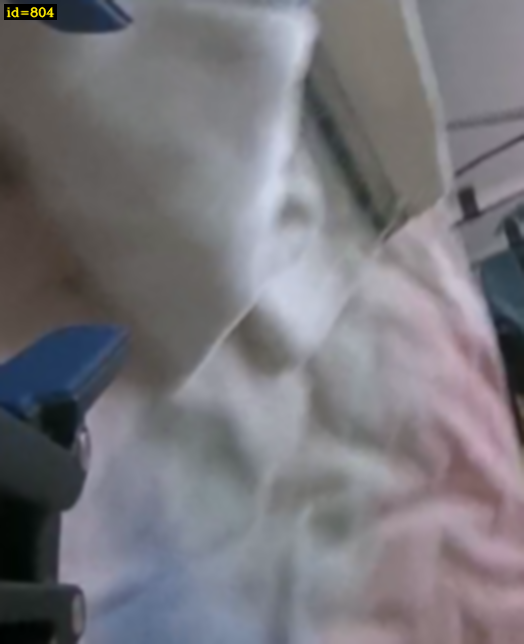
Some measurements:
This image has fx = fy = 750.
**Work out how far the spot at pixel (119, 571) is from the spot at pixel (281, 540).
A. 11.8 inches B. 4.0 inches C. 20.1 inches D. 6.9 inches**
B. 4.0 inches

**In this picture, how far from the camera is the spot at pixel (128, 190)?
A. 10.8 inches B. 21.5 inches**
A. 10.8 inches

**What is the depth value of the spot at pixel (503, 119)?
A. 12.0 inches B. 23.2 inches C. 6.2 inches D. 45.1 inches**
D. 45.1 inches

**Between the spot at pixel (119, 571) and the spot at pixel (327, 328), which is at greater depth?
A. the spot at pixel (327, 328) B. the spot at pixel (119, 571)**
A. the spot at pixel (327, 328)

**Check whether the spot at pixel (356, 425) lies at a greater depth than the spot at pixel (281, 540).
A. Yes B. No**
A. Yes

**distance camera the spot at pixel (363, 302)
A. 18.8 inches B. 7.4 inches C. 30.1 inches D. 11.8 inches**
A. 18.8 inches

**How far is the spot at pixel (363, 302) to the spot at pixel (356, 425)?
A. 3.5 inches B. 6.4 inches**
A. 3.5 inches

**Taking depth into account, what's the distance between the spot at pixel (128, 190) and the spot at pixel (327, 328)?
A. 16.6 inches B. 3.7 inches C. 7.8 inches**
C. 7.8 inches

